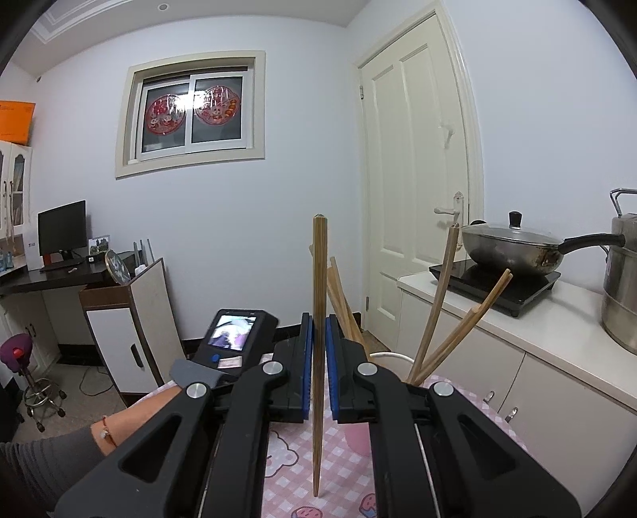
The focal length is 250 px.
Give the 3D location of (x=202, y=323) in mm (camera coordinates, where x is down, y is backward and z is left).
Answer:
(426, -1522, 781)

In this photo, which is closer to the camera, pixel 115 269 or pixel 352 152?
pixel 115 269

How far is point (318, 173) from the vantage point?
5.104ft

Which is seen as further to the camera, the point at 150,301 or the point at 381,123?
the point at 381,123

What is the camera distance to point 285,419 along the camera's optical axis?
0.214 ft

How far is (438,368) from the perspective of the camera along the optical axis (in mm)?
487

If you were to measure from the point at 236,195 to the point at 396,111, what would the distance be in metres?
1.081

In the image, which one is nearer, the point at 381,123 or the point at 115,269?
the point at 115,269

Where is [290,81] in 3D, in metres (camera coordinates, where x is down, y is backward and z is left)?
(-1.228, -1.361, 0.187)

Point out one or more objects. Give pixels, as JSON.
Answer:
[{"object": "upright chopstick", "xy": [319, 279]}]

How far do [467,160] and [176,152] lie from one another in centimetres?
165.2

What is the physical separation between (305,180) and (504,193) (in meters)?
1.173

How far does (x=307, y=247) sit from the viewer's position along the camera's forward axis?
163.6 centimetres

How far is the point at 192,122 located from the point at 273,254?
1.073 metres

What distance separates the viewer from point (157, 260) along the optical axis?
1.342m

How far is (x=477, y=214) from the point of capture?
2.696 ft

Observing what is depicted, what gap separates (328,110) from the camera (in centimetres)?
147.8

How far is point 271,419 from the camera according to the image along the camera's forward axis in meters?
0.066
